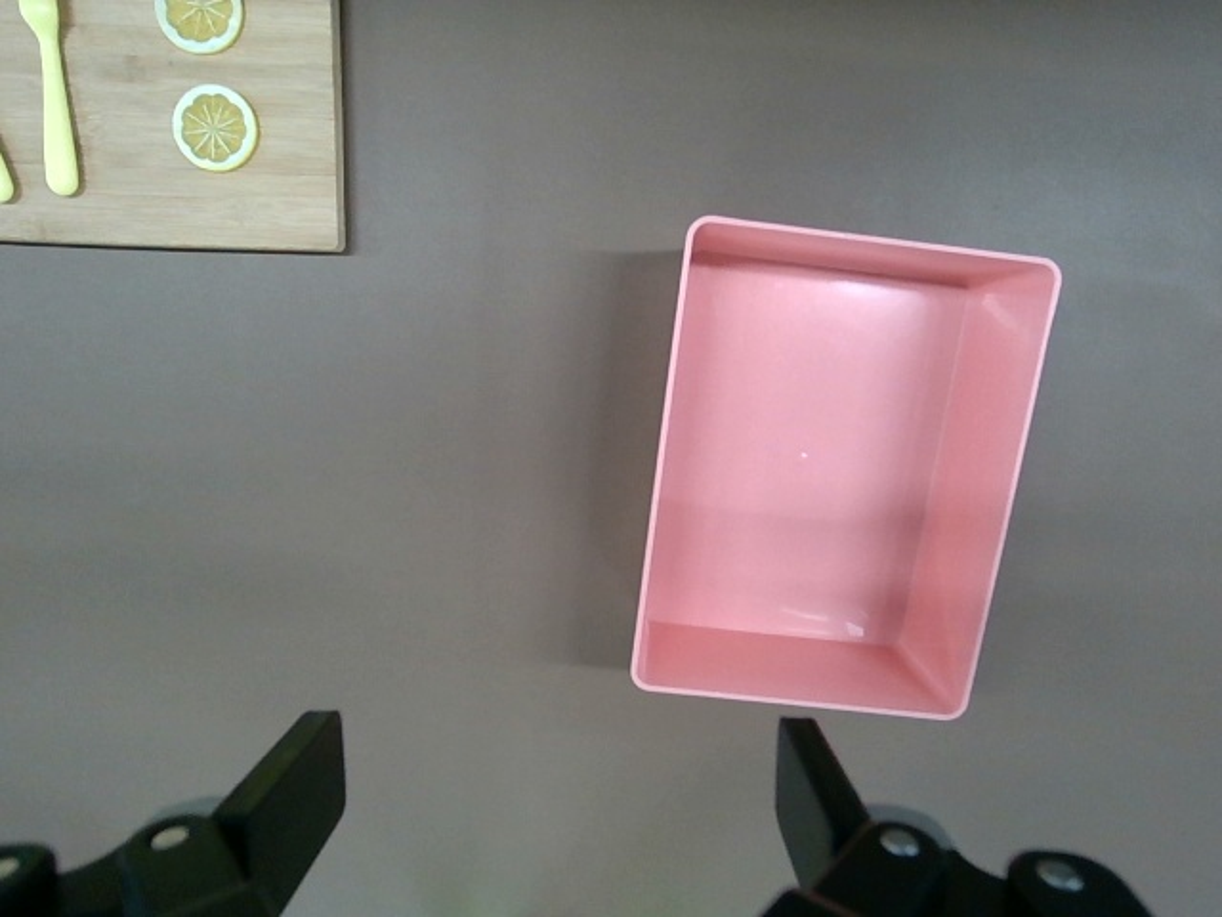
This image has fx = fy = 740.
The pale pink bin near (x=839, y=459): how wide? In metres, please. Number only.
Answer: 0.25
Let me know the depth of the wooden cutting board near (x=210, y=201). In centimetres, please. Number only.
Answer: 54
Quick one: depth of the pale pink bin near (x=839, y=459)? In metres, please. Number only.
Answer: 0.58
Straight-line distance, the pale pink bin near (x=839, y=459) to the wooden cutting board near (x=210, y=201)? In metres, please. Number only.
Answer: 0.51
